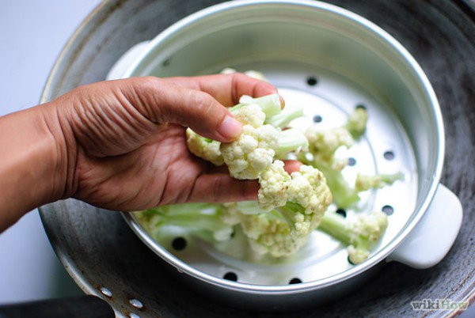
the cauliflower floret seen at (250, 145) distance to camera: 527 mm
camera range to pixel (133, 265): 598 mm
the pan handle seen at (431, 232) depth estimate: 568 mm
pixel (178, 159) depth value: 594 mm
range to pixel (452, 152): 636 mm
